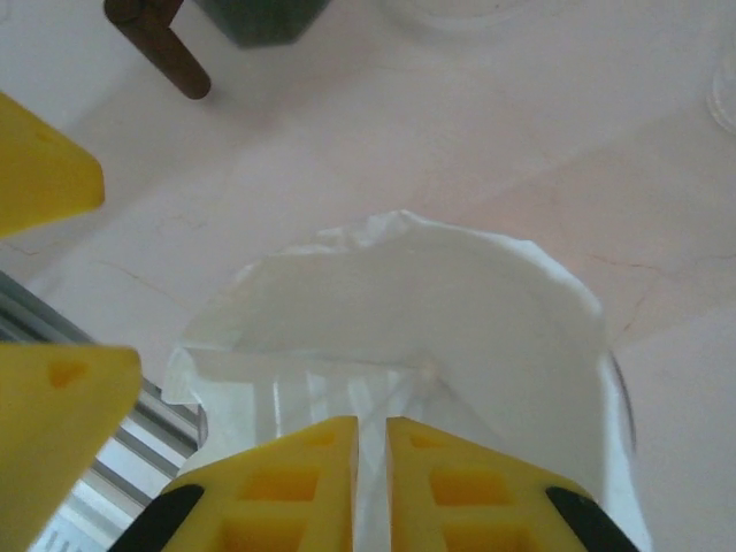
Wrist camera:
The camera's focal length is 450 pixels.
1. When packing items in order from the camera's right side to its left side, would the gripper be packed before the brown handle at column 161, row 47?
Yes.
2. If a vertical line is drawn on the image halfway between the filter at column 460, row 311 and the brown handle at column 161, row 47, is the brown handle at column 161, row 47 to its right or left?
Left.
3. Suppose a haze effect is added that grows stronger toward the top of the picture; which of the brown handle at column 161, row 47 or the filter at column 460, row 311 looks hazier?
The brown handle.
